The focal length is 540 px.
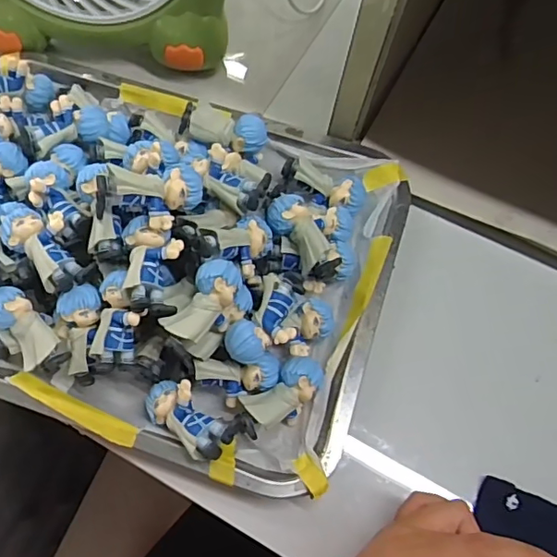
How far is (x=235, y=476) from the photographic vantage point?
12.47 inches

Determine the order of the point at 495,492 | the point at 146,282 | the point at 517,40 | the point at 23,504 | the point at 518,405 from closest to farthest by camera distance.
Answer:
the point at 146,282
the point at 495,492
the point at 518,405
the point at 23,504
the point at 517,40

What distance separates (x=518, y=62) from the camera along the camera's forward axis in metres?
0.79

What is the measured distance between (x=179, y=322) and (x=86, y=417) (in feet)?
0.29

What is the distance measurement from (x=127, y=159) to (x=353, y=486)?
10.10 inches

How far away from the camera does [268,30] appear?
0.50 m

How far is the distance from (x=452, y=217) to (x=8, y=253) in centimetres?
31.9

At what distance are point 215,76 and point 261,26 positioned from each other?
0.08 m

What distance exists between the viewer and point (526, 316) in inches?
17.79

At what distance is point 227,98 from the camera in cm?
45.5

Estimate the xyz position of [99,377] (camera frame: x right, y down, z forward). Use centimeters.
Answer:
(-12.1, 6.6, 34.9)

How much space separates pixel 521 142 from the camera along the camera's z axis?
0.82 metres

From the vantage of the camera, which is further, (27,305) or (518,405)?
(518,405)

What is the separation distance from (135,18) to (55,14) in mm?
61

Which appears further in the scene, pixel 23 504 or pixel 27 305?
pixel 23 504

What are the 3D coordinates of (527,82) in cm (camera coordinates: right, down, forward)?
(32.1, -25.3, 77.1)

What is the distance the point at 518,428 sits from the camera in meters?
0.49

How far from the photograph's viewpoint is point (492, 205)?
0.42 metres

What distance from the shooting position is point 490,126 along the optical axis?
2.891 feet

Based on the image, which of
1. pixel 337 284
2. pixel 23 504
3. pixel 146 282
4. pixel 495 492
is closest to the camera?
pixel 146 282

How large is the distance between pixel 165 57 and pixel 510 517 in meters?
0.41

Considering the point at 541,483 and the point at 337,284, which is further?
the point at 541,483

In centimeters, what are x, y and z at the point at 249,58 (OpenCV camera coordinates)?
(-2.9, -20.0, 51.3)
